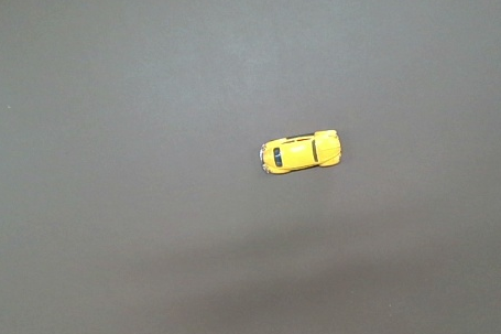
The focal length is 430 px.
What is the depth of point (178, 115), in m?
0.588
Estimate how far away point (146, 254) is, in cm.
62.9
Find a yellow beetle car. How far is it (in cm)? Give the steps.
Pixel: (295, 152)
Edges: (260, 158), (340, 145)
Span in the image = √((340 - 260)² + (158 - 145)²) = 81 px
Actual span ≈ 11.1 cm
Distance from the camera = focal length · actual span / span in the image = 430 · 11.1 / 81 = 58.9 cm
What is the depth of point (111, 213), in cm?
61.7
